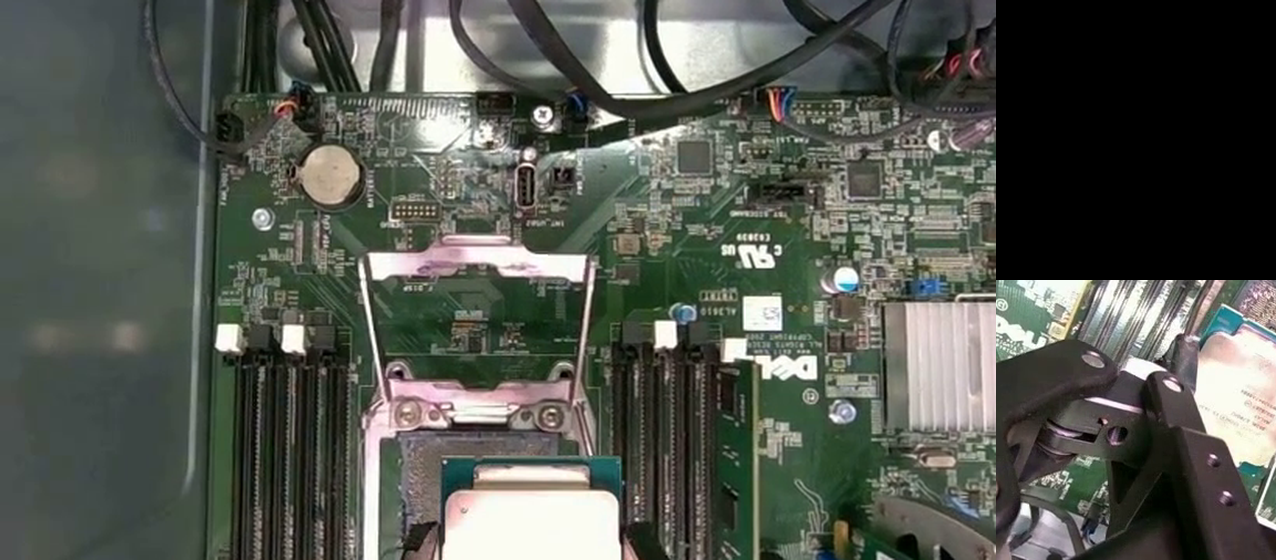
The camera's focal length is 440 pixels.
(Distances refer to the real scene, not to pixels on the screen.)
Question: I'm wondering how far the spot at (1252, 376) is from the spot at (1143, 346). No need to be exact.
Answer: It comes to 7 cm.

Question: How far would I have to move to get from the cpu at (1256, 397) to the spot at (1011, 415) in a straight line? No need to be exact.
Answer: I get 9 cm.

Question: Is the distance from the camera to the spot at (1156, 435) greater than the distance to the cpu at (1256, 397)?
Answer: no

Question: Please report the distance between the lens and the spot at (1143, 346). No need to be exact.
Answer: Looks like 20 cm.

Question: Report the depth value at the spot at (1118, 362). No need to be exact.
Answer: 20 cm.

